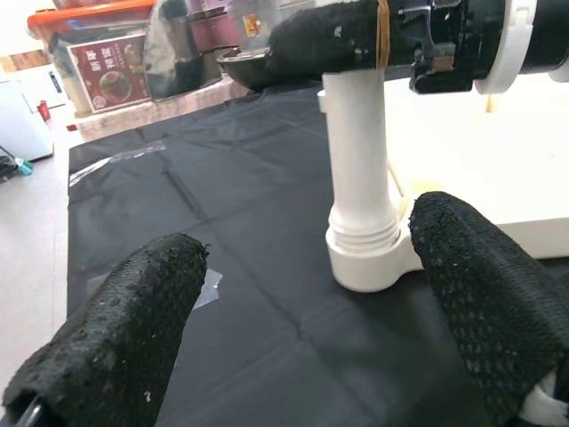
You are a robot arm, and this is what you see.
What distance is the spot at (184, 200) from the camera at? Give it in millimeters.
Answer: approx. 441mm
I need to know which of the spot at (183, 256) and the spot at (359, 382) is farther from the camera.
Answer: the spot at (359, 382)
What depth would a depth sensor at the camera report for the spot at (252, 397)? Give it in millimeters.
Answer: approx. 212mm
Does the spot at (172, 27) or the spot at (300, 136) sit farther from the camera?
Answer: the spot at (172, 27)
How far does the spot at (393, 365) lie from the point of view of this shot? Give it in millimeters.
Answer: approx. 218mm
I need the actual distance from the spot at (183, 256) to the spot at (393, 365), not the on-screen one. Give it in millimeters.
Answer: approx. 177mm
